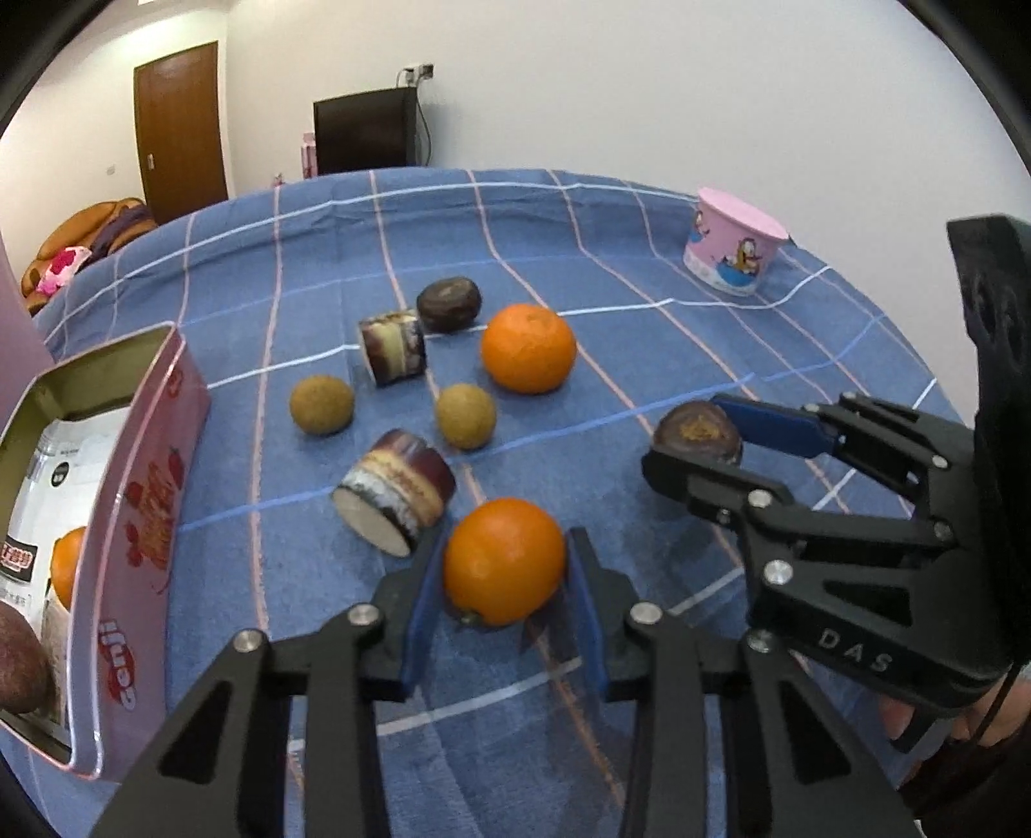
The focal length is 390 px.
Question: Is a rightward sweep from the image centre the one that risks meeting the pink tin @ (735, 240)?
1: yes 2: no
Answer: 1

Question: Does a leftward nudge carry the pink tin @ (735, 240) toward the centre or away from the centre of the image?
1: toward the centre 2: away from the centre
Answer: 1

